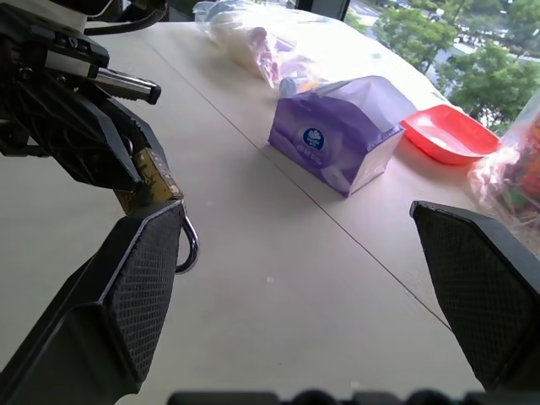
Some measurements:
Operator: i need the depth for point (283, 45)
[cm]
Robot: Roughly 54.3 centimeters.
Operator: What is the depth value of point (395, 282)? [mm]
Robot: About 300 millimeters.
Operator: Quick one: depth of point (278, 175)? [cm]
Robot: Around 38.9 centimeters.
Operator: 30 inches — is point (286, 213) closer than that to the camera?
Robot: yes
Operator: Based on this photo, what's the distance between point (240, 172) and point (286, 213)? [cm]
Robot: Around 7.7 centimeters.
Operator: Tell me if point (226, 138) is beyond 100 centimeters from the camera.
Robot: no
